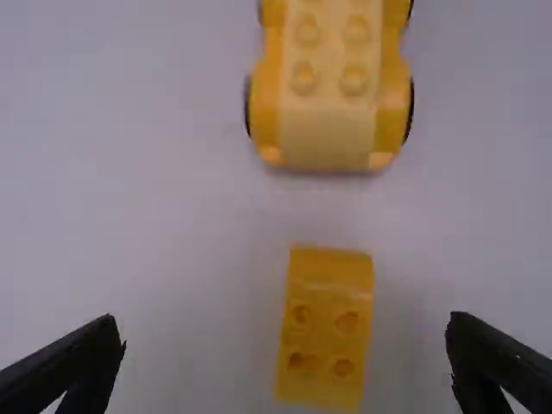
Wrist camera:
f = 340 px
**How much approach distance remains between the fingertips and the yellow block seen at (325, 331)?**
Roughly 0.017 m ahead of the tips.

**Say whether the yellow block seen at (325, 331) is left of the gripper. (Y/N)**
N

